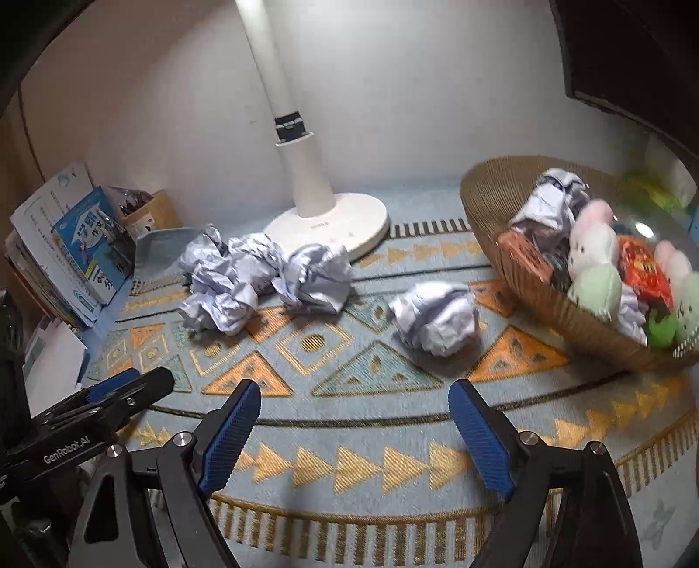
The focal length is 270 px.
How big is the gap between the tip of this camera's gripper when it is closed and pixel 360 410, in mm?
42

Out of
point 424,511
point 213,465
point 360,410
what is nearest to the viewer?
point 213,465

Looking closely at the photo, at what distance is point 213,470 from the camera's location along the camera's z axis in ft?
0.202

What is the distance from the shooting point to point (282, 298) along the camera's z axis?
0.682 ft

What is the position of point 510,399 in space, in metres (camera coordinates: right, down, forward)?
(0.099, 0.056, 0.139)

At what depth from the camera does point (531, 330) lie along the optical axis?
0.546 feet

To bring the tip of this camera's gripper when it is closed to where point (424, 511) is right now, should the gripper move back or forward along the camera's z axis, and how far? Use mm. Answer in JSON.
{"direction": "back", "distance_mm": 20}

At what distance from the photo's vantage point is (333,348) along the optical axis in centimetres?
19.9

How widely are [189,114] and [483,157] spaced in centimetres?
44.3

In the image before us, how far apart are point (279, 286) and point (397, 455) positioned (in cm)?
15.0

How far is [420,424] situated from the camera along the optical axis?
14.5 cm

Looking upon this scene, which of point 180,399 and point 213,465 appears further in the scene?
point 180,399

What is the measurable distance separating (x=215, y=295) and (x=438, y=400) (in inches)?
7.80

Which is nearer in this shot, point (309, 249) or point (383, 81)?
point (309, 249)

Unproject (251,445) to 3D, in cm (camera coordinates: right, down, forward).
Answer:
(-6.7, 9.2, 15.7)

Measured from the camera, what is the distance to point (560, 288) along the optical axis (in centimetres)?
15.0

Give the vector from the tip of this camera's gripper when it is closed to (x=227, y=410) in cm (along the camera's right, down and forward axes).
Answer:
(-4.7, 0.1, -4.3)

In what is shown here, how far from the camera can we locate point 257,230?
1.203ft

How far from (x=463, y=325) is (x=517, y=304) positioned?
0.079m

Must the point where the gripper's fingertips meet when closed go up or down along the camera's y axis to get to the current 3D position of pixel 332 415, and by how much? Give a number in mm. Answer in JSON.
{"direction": "down", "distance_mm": 31}

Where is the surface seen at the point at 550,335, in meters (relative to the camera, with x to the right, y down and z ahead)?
(0.146, 0.019, 0.159)

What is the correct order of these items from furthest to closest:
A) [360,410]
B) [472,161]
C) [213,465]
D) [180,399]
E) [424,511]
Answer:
[472,161], [180,399], [360,410], [424,511], [213,465]

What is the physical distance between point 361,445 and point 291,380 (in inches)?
2.80

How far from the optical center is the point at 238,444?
0.275 ft

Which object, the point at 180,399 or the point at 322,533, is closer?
the point at 322,533

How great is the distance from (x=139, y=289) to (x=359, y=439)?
1.465 ft

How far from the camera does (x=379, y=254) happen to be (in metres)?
0.264
